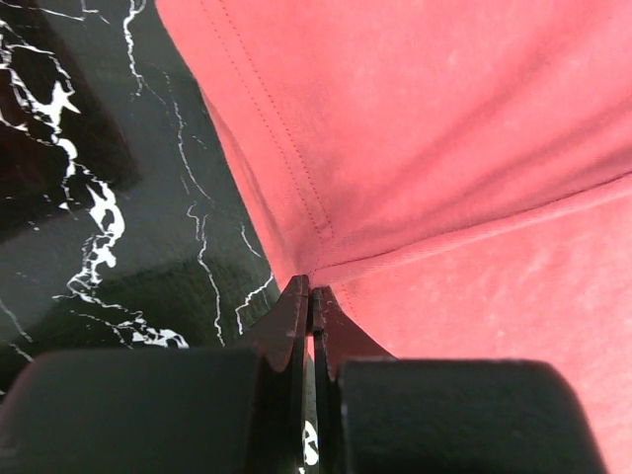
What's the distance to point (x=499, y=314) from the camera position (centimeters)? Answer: 16.1
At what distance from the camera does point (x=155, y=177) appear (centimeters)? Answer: 17.2
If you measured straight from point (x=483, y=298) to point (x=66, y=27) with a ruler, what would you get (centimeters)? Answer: 20.7
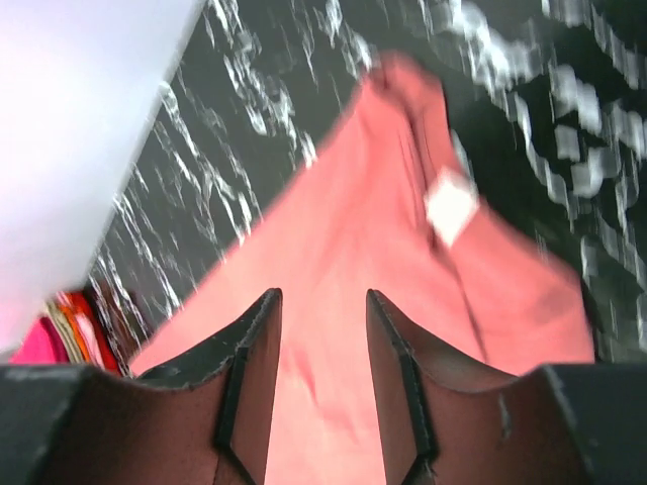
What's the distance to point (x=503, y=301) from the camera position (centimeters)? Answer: 25.3
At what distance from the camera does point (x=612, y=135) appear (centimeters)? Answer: 20.3
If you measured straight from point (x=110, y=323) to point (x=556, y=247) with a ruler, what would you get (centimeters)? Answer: 74.5
